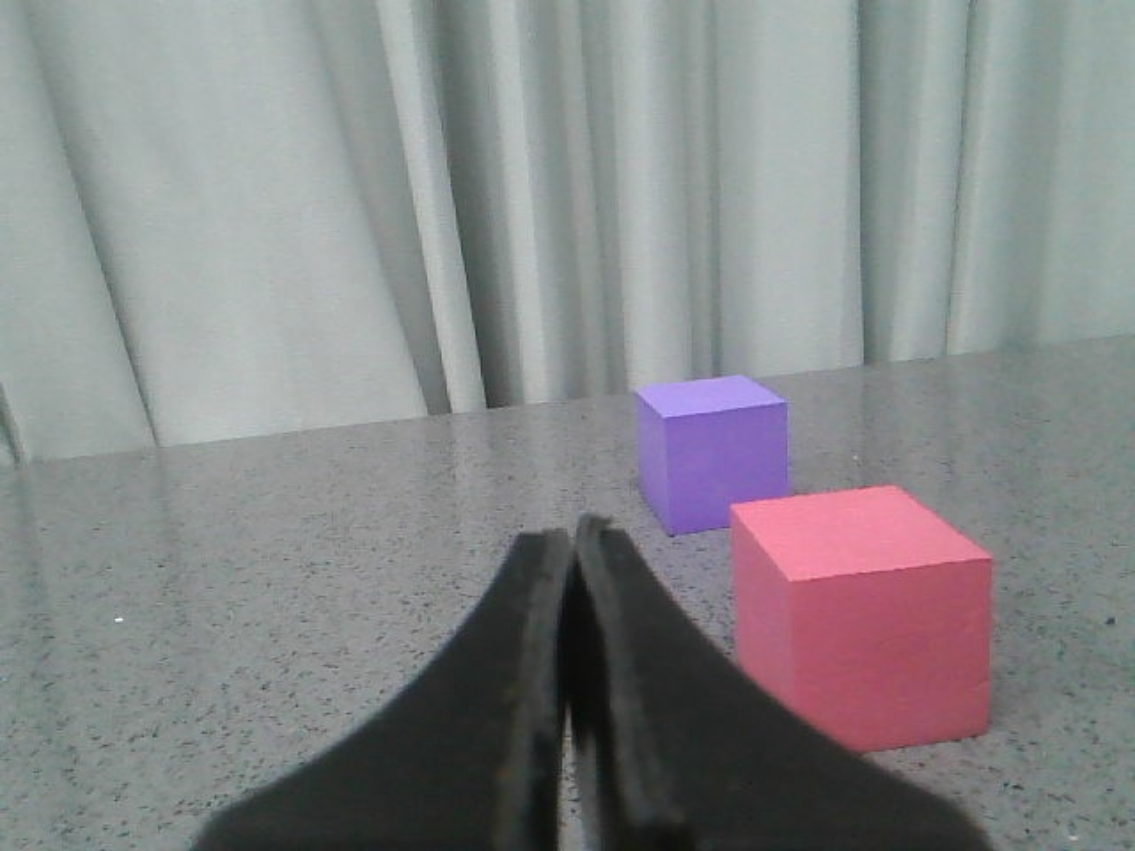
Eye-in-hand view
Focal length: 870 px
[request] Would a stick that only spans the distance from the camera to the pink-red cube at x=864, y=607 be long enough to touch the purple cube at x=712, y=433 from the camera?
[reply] no
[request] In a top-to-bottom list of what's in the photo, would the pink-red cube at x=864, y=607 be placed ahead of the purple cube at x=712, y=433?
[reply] no
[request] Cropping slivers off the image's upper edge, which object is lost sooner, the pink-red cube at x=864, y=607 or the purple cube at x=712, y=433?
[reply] the purple cube
